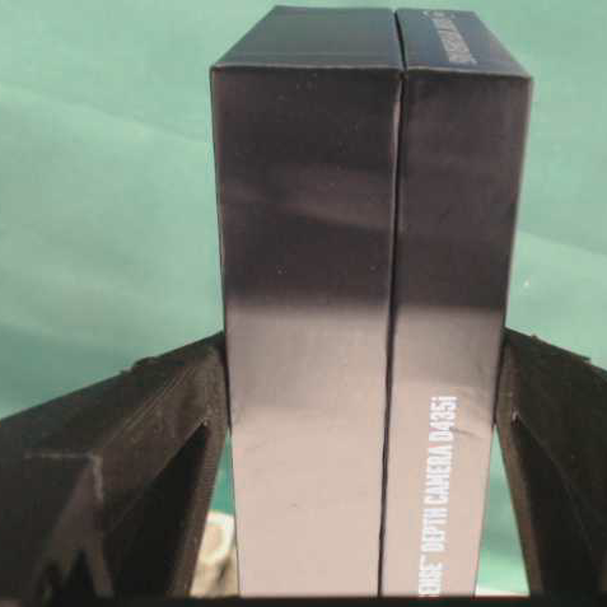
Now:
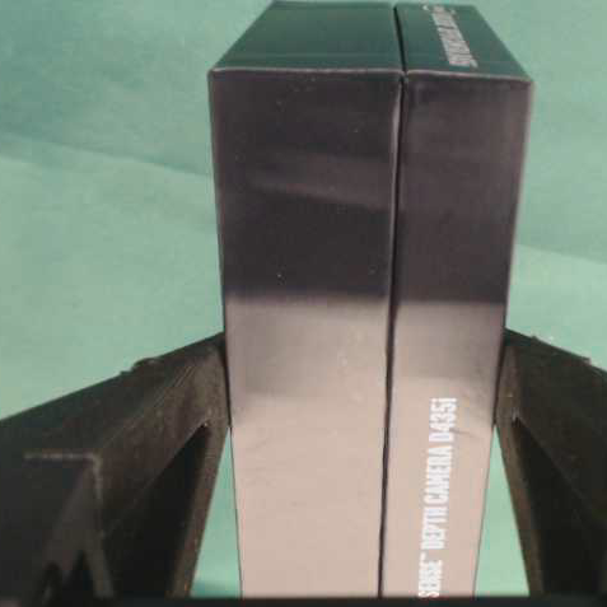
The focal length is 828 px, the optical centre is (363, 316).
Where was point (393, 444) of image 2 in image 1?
moved
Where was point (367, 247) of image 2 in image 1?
moved
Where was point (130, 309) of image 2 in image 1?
[202, 244]
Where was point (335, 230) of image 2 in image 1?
moved
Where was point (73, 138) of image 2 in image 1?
[177, 127]
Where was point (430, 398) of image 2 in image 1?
moved
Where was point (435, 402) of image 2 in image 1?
moved
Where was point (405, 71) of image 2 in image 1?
moved
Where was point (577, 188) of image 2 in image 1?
hidden
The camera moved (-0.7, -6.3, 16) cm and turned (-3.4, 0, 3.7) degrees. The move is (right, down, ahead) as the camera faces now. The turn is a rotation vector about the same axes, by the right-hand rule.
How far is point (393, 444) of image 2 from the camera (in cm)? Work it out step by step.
In image 1: it moved, so can't triangulate
Depth by eye ≈ 14.7 cm
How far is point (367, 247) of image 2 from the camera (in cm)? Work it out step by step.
In image 1: it moved, so can't triangulate
Depth by eye ≈ 12.4 cm
